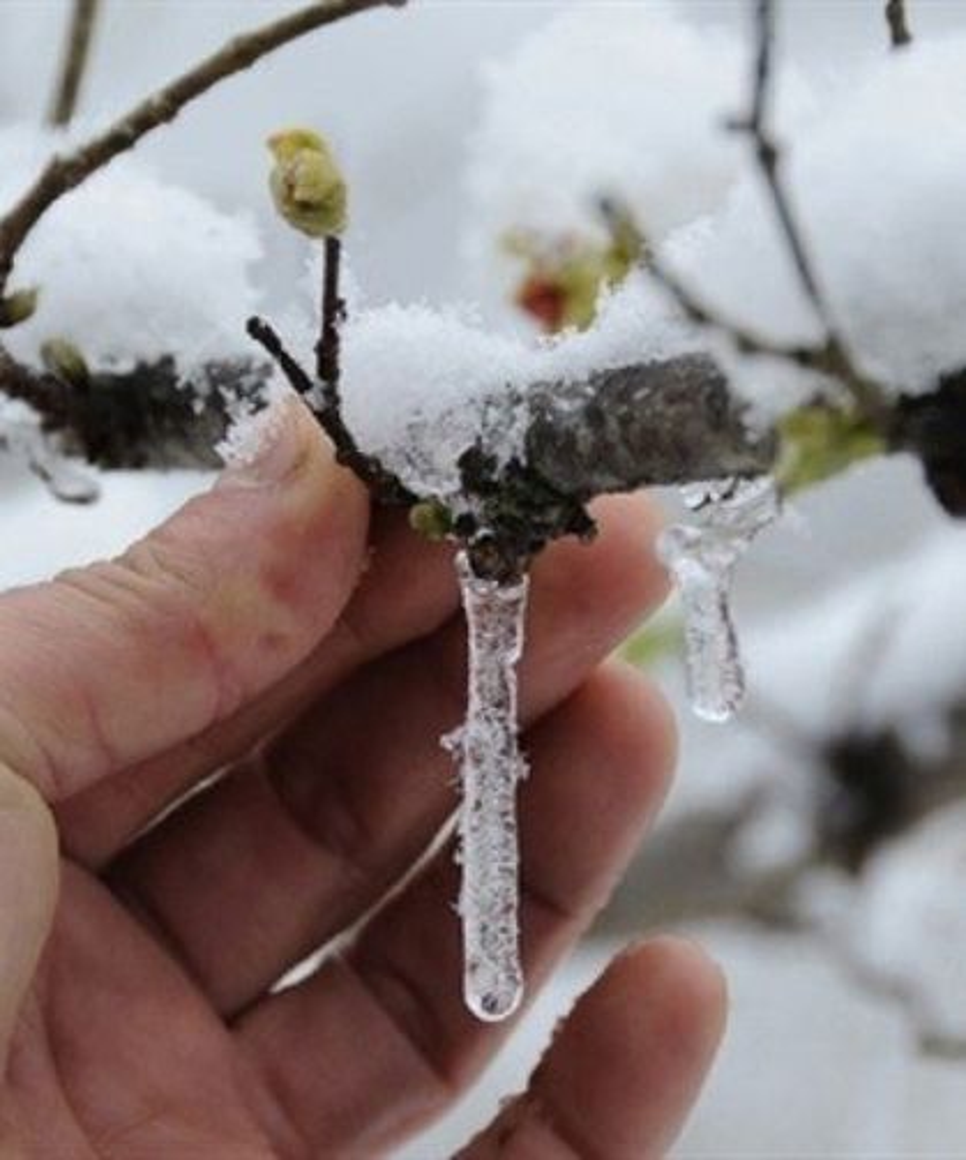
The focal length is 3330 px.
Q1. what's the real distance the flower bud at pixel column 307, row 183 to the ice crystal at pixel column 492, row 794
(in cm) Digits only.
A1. 8.6

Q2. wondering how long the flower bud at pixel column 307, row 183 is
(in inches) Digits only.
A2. 0.4

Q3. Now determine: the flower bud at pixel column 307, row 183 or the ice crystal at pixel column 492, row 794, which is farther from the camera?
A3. ice crystal

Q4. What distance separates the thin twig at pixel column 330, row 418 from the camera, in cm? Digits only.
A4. 35.2

